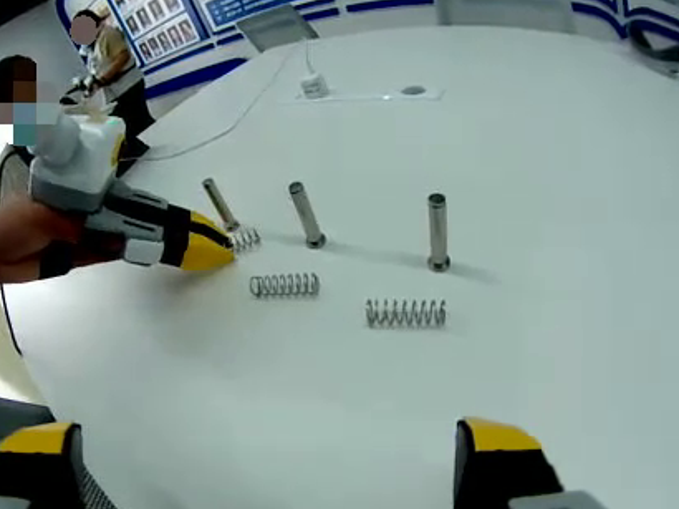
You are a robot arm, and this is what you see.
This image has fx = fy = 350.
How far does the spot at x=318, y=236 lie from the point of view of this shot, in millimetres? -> 286 millimetres.
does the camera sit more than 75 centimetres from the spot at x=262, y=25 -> Yes.
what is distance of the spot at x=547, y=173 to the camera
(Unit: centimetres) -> 29.2 centimetres.
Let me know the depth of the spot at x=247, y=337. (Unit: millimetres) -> 238 millimetres.
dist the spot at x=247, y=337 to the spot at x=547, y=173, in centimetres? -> 30.9 centimetres.
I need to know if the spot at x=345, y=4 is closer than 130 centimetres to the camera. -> No.
